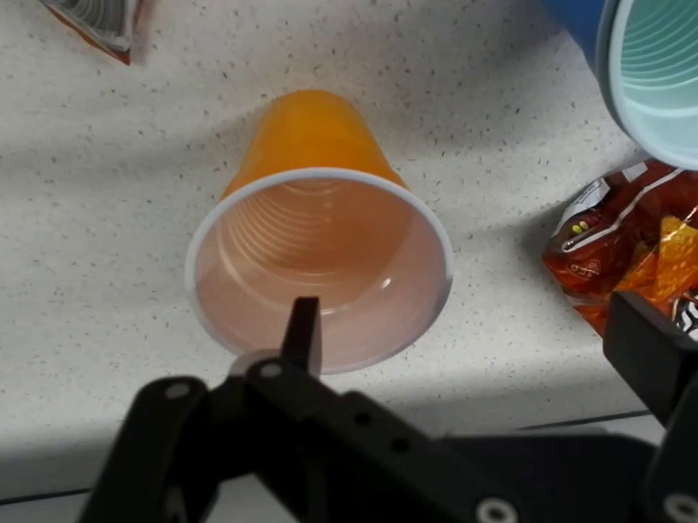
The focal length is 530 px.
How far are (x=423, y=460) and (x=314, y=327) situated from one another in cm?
6.3

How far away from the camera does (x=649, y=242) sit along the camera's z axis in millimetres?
267

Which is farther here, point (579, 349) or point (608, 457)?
point (579, 349)

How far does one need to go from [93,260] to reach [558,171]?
10.55 inches

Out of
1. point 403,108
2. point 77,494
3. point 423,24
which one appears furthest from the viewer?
point 77,494

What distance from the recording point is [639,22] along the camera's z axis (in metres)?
0.210

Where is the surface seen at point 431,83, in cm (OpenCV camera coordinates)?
(4.0, -8.7, 25.9)

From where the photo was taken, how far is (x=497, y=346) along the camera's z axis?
0.374 meters

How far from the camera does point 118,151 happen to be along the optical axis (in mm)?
272

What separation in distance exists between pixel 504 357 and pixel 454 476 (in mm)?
325

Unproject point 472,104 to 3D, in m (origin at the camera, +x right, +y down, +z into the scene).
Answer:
(0.062, -0.079, 0.266)

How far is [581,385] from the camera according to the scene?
1.340 feet

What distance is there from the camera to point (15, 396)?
0.379 m

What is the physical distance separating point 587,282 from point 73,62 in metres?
0.276

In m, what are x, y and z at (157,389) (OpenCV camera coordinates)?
(-0.038, 0.026, 0.108)

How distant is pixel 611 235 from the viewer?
28.2 centimetres

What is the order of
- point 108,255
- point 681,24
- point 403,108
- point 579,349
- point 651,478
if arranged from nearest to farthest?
point 651,478 → point 681,24 → point 403,108 → point 108,255 → point 579,349

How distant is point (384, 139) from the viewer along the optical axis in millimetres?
274

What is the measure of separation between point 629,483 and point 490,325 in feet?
0.933

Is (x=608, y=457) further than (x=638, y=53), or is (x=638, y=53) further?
(x=638, y=53)

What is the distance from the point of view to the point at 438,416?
42.1 cm

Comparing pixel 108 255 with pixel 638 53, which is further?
pixel 108 255

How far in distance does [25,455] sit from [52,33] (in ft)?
1.091
